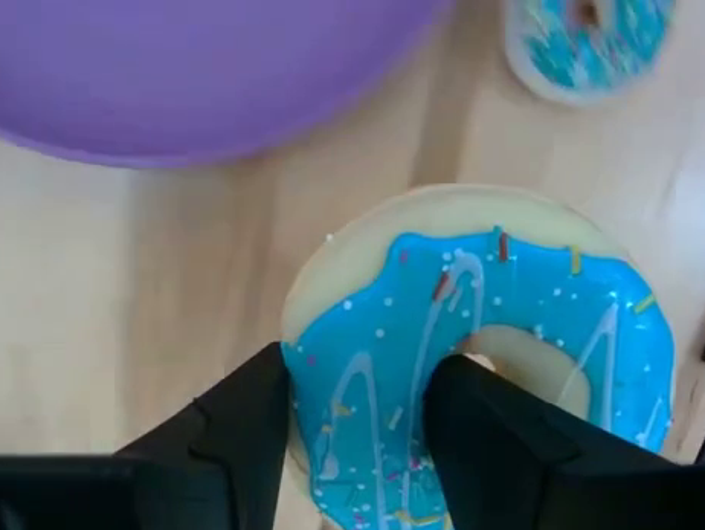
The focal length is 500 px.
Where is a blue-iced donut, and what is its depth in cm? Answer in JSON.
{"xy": [582, 43], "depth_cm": 14.0}
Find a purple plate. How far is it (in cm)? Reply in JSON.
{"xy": [128, 83], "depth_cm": 14.2}
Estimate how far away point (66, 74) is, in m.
0.141
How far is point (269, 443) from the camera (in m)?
0.081
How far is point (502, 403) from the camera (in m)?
0.073
